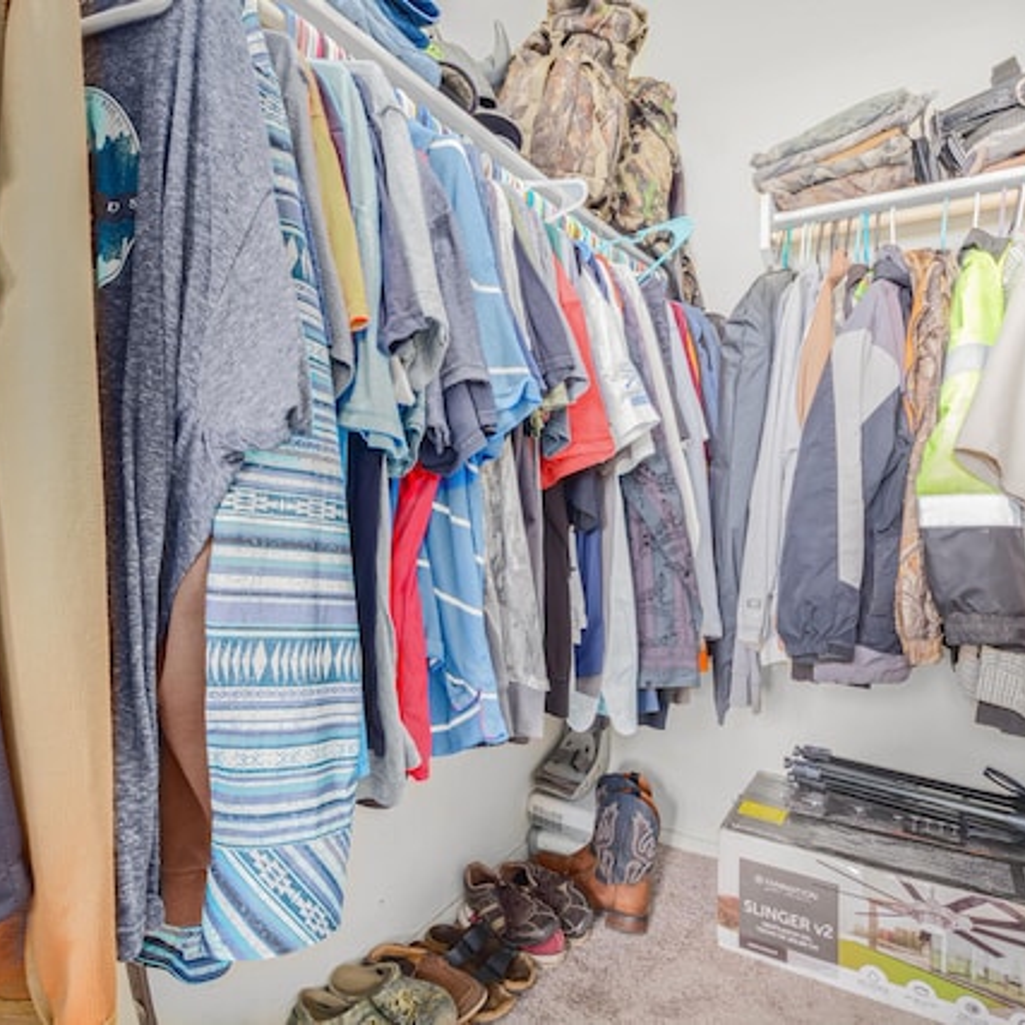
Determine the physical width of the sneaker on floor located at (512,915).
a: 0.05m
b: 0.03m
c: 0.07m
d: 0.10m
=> d: 0.10m
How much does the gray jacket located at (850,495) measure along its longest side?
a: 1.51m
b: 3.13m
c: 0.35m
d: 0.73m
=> d: 0.73m
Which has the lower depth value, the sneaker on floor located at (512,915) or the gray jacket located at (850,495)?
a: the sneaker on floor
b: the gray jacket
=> b: the gray jacket
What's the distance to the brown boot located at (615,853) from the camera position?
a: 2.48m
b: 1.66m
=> b: 1.66m
